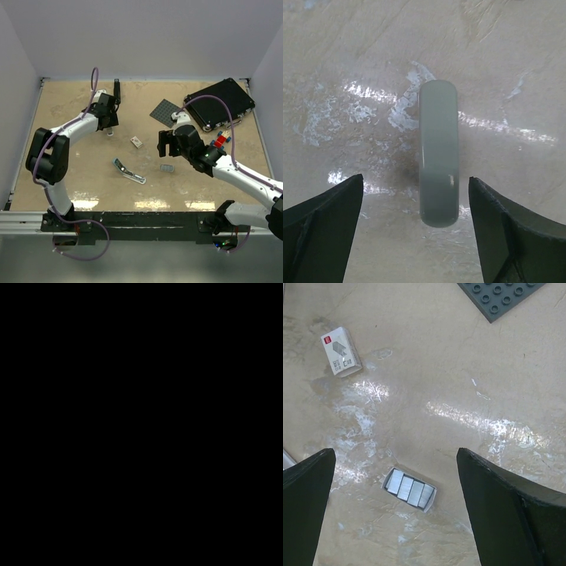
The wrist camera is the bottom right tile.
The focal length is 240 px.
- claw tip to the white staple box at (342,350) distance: 19 centimetres.
